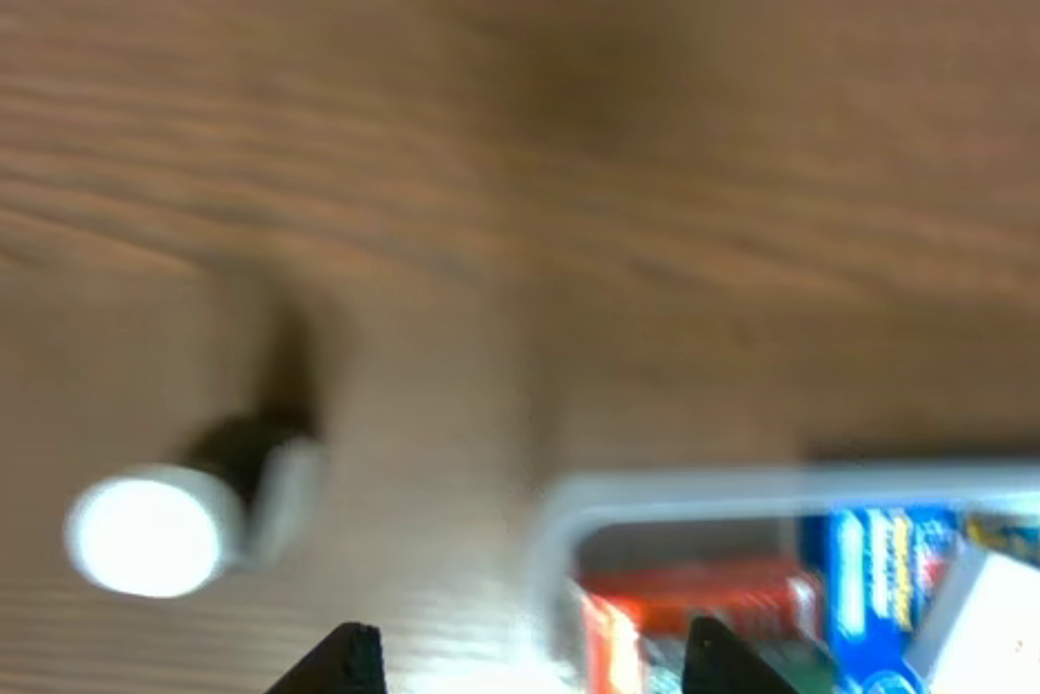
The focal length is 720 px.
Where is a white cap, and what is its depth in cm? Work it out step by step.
Position in the image: (156, 519)
Edge pixels: (154, 466), (154, 597)
Size in pixels = 597 - 466 = 131 px
Real size ~ 3.2 cm
Depth = focal length * real size / size in pixels = 720 * 3.2 / 131 = 17.6 cm
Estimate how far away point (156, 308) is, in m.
0.28
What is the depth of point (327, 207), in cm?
28.2
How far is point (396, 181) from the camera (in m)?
0.28
